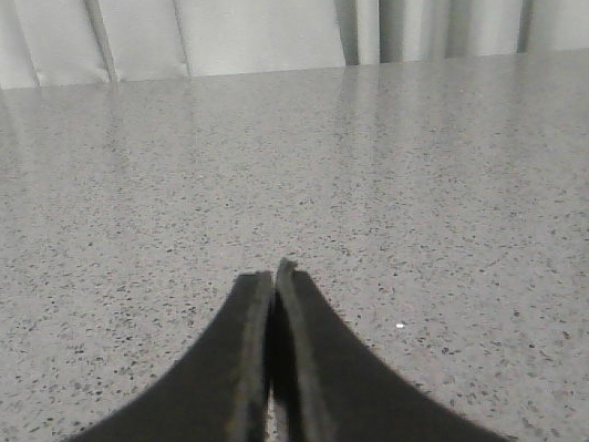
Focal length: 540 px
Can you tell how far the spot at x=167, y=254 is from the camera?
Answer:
29.7 cm
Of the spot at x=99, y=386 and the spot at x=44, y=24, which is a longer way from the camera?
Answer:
the spot at x=44, y=24
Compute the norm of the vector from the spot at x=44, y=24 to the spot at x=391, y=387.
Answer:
66.3 cm
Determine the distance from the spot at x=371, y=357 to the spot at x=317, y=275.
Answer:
18.9 cm
